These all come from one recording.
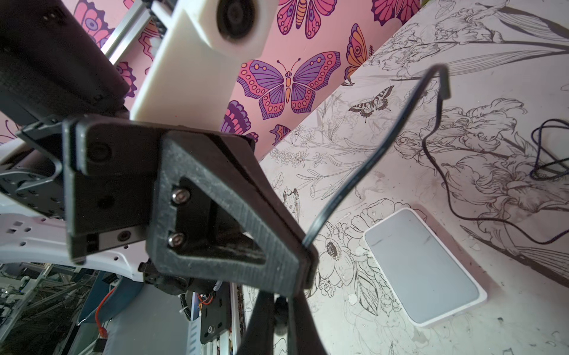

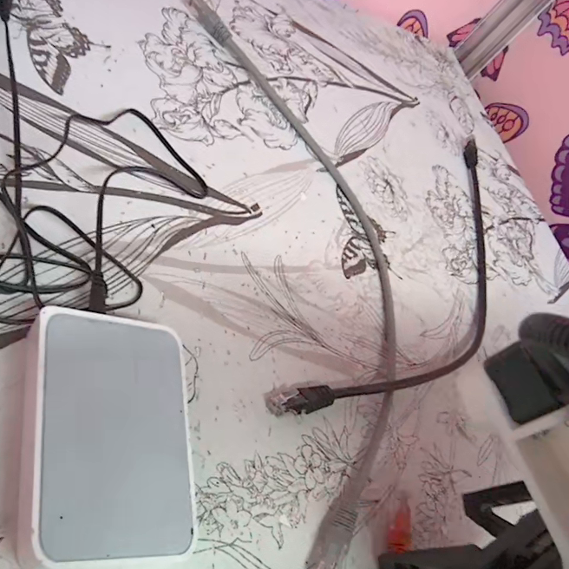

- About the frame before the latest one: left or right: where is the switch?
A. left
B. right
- B.
